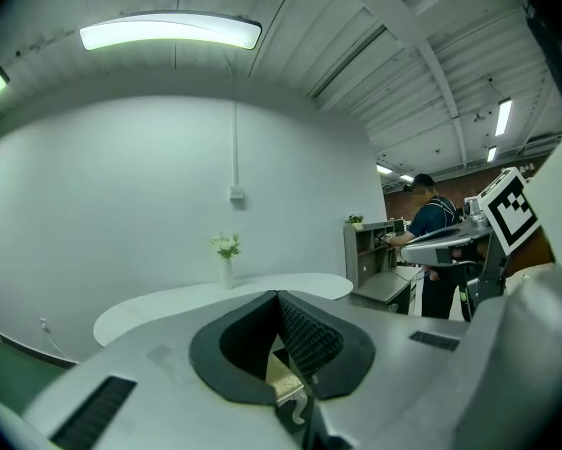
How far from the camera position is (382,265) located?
1.571 meters

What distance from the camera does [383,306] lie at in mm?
1008

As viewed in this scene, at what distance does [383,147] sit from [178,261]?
3.529 metres

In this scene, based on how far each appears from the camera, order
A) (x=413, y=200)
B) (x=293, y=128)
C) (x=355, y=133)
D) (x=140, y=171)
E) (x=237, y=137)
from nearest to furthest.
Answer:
(x=140, y=171), (x=237, y=137), (x=293, y=128), (x=355, y=133), (x=413, y=200)

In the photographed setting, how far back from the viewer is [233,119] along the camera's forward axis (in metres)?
0.967

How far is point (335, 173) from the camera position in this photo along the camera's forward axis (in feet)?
4.504

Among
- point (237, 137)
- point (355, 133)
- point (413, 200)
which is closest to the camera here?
point (237, 137)

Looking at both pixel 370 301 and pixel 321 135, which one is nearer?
pixel 370 301

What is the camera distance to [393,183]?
4247 mm

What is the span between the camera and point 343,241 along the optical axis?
4.489 feet

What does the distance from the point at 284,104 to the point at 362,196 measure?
1.233m

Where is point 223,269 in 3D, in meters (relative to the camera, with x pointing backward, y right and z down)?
(-0.760, -0.305, 0.241)

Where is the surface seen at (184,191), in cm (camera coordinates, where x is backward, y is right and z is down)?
(-82.0, -59.7, -20.5)

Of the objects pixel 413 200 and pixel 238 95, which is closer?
pixel 238 95

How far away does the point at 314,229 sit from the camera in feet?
4.014

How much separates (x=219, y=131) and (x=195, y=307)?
3.602 ft

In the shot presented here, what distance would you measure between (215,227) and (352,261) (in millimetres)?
1166

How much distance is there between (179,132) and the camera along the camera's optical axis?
0.798 meters

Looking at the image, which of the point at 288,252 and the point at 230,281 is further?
the point at 288,252

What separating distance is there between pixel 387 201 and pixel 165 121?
20.059 feet

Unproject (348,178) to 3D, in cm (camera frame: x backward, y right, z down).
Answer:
(-145.2, 69.9, -47.3)

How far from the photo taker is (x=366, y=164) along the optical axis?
5.354 ft

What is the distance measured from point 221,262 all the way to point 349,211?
4.062ft
